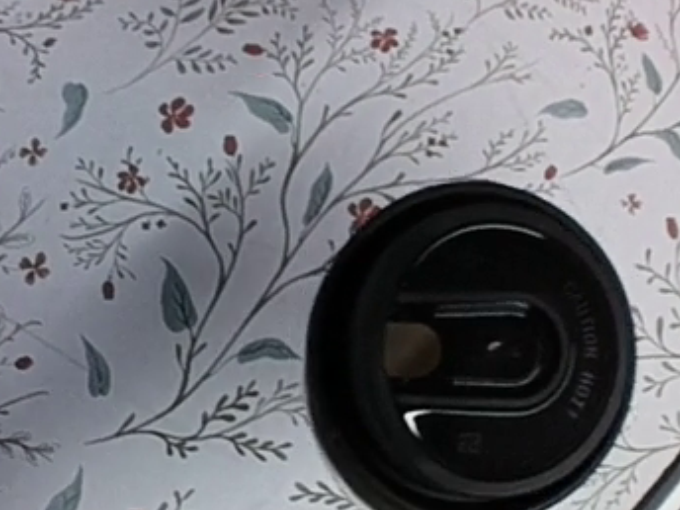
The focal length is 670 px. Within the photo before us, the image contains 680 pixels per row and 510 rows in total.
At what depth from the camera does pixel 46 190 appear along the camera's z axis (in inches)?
11.07

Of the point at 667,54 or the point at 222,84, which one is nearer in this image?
the point at 222,84

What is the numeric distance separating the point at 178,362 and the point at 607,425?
6.87 inches

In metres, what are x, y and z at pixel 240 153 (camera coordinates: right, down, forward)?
(-0.044, -0.045, 0.293)

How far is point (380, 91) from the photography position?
30.6 cm

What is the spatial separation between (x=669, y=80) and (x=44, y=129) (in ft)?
1.039

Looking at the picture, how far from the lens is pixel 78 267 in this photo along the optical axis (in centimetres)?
27.6

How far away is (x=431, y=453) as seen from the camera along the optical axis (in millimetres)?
155

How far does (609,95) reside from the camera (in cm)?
31.9

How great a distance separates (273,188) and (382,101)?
0.214 ft

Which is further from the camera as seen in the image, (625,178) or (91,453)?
(625,178)

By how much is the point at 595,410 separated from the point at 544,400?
0.017 metres

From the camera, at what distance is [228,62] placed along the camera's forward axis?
30.1cm

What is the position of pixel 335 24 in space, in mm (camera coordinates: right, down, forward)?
(-1, -110, 311)

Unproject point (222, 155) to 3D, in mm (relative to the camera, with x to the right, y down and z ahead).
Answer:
(-51, -44, 292)

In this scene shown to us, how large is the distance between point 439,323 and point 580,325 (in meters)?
0.041

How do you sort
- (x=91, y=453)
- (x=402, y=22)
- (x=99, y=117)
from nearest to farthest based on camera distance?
1. (x=91, y=453)
2. (x=99, y=117)
3. (x=402, y=22)

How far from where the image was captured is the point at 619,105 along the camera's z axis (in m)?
0.319

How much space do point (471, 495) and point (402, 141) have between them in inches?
7.14

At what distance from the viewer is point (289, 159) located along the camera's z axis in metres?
0.295

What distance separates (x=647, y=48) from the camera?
0.328 metres

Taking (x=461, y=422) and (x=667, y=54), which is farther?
(x=667, y=54)

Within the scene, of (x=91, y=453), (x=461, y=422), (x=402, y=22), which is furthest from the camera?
(x=402, y=22)
